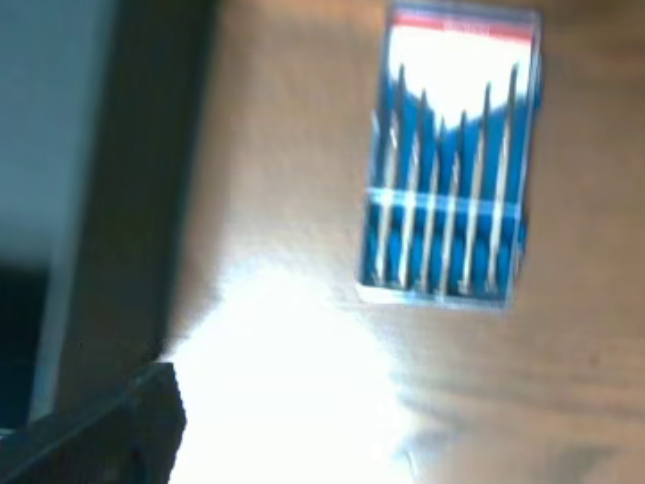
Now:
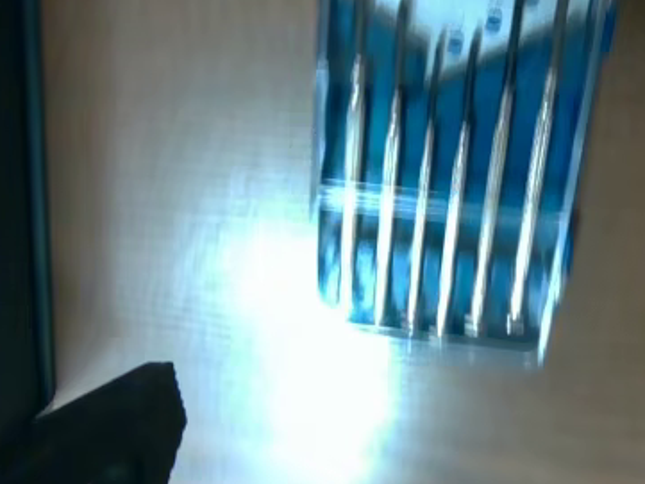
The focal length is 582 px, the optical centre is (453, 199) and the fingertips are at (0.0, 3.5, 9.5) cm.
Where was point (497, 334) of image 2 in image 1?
[479, 295]
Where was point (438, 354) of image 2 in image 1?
[441, 310]
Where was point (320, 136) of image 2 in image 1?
[373, 162]
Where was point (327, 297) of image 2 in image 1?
[369, 267]
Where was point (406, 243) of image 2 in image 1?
[422, 231]
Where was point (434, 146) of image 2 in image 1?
[439, 169]
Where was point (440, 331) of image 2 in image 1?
[442, 293]
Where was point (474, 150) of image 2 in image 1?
[463, 173]
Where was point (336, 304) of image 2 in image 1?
[375, 273]
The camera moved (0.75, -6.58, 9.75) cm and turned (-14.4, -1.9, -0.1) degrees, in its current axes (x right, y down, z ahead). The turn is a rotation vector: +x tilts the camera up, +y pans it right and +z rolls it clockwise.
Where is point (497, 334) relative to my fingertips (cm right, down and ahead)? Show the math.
Match in image 1: (479, 295)
Lens distortion: small
With the camera's turn undone = (479, 295) rotated by (14.4, 1.9, 0.1) degrees = (498, 148)
Disparity in y = 148 - 334 = -186 px
Pixels from centre = 148 - 199 = -51 px
Depth = (focal length × move down - pixels from centre × move ahead) / disparity = (582 × (-6.58) - (-51) × 9.75) / (-186) = (-3829.56 - (-497.25)) / (-186) = -3332.31 / (-186) = 17.9 cm
Right of the camera = (x - centre x) × depth / focal length = (497 - 453) × 17.9 / 582 = 1.4 cm
Down from the camera = (y - centre y) × depth / focal length = (334 - 199) × 17.9 / 582 = 4.2 cm
From the fingertips = (right, down, depth) - fingertips = (1.4, 4.2, 17.9) - (0.0, 3.5, 9.5) = (1.4, 0.7, 8.4) cm
Between the fingers? no
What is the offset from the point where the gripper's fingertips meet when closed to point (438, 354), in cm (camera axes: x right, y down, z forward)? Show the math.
Match in image 1: (441, 310)
Lens distortion: small
With the camera's turn undone = (441, 310) rotated by (14.4, 1.9, 0.1) degrees = (460, 162)
Disparity in y = 162 - 354 = -192 px
Pixels from centre = 162 - 199 = -37 px
Depth = (focal length × move down - pixels from centre × move ahead) / disparity = (582 × (-6.58) - (-37) × 9.75) / (-192) = (-3829.56 - (-360.75)) / (-192) = -3468.81 / (-192) = 18.1 cm
Right of the camera = (x - centre x) × depth / focal length = (438 - 453) × 18.1 / 582 = -0.5 cm
Down from the camera = (y - centre y) × depth / focal length = (354 - 199) × 18.1 / 582 = 4.8 cm
From the fingertips = (right, down, depth) - fingertips = (-0.5, 4.8, 18.1) - (0.0, 3.5, 9.5) = (-0.5, 1.3, 8.6) cm
Between the fingers? no
